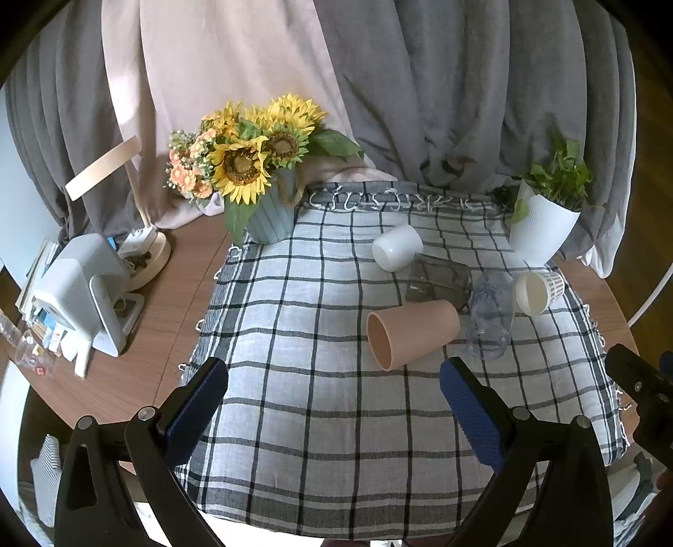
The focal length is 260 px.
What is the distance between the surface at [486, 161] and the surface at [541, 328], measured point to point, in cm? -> ~34.5 cm
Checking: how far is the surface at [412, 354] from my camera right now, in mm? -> ~284 mm
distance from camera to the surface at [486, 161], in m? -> ~0.424 m
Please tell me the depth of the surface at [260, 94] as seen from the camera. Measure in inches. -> ~15.6 in
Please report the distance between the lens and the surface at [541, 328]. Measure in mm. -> ~327 mm
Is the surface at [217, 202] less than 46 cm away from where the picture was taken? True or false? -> false
